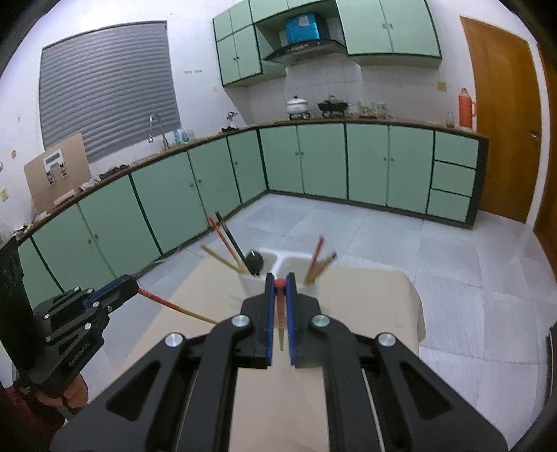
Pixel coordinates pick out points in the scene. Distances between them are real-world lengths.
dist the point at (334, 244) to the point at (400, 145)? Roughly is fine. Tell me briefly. Approximately 0.9 m.
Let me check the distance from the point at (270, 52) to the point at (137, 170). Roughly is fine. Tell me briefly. Best guess: 1.9 m.
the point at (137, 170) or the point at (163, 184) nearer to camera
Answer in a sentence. The point at (137, 170) is closer to the camera.
